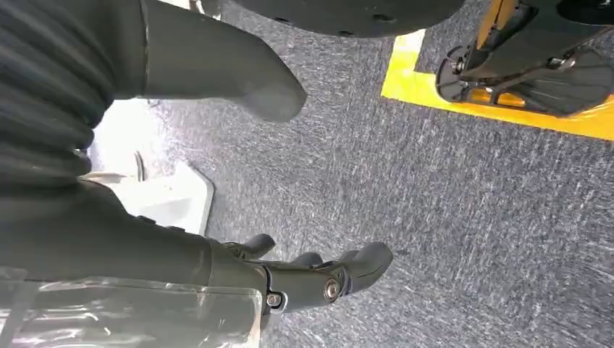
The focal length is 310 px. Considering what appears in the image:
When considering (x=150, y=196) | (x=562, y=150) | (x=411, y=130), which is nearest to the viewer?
(x=562, y=150)

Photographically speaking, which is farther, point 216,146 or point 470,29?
point 216,146

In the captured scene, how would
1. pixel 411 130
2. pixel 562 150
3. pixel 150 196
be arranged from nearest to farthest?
pixel 562 150 < pixel 411 130 < pixel 150 196

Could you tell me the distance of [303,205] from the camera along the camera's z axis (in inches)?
32.19

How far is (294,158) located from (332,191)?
15.3 centimetres

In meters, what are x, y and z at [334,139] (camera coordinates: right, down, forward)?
(0.063, -0.087, 0.746)

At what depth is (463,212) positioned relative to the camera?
54.9 centimetres

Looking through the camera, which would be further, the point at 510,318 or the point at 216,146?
the point at 216,146

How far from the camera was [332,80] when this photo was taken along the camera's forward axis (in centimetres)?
74.7

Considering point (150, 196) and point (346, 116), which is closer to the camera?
point (346, 116)

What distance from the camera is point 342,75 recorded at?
2.383 feet

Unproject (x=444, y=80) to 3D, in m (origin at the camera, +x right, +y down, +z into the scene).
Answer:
(0.245, -0.170, 0.555)

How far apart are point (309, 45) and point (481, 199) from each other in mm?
541

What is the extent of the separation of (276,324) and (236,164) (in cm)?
50.0

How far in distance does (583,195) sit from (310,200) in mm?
530

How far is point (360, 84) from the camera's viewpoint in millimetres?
693

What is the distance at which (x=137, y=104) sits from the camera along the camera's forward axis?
158.5 cm

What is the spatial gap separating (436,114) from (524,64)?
0.884 ft

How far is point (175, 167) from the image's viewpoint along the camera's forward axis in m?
1.31

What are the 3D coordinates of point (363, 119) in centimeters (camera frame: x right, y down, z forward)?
(12.4, -12.4, 69.0)

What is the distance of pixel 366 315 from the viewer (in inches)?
26.95

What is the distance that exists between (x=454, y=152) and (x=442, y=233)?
148 millimetres

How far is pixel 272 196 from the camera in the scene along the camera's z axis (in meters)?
0.90
